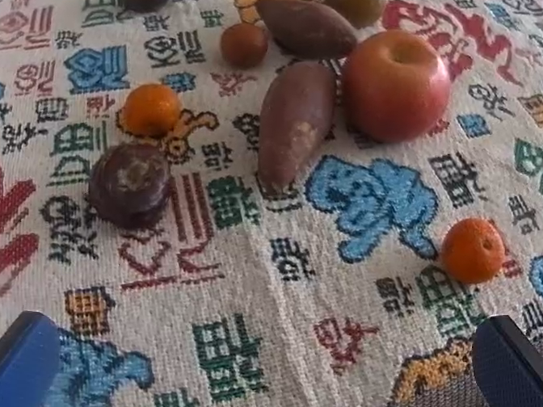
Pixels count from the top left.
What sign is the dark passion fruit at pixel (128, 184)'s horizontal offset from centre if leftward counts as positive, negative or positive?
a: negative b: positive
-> b
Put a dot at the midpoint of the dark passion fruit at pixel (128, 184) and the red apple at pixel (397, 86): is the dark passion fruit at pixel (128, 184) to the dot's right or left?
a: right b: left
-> b
